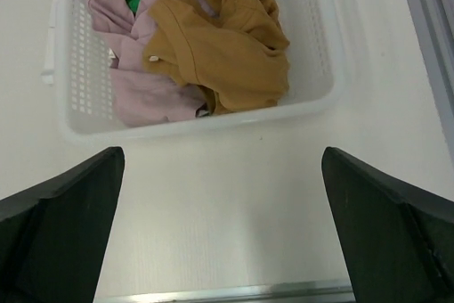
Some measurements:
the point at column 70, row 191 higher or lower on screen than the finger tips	Lower.
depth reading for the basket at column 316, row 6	17.0 in.
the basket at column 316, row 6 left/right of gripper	Right.
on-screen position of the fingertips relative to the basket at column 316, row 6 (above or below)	Below.
